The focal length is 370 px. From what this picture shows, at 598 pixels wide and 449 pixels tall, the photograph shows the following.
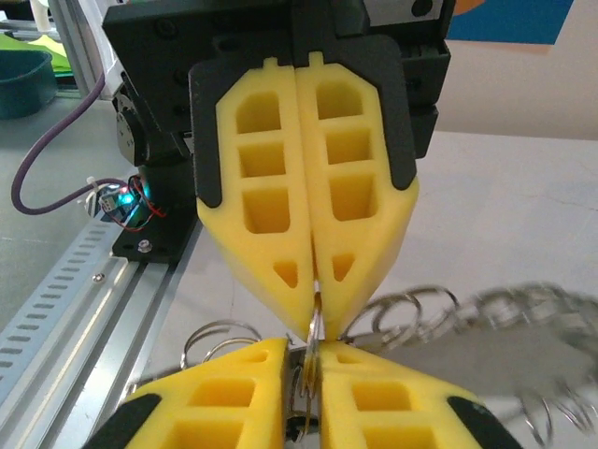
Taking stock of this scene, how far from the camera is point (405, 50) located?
11.9 centimetres

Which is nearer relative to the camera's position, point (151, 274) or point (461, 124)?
point (151, 274)

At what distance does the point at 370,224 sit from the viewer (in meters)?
0.080

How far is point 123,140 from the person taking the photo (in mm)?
354

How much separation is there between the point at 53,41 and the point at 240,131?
96.1cm

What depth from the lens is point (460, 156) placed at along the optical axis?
21.64 inches

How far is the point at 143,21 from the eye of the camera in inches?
3.74

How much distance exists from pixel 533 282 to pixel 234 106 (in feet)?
1.234

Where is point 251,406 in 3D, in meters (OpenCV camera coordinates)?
(-0.008, 0.030, 0.060)

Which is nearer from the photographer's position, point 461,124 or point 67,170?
point 67,170

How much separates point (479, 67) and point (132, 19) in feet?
2.156

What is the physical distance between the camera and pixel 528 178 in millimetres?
509

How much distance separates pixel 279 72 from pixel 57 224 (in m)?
0.415

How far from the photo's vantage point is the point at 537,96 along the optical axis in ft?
2.084

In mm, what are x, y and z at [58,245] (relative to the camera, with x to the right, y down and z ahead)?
(-249, 22, 379)

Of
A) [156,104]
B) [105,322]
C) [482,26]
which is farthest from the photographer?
[482,26]

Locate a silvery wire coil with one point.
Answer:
[420, 313]

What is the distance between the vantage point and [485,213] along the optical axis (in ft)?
1.449
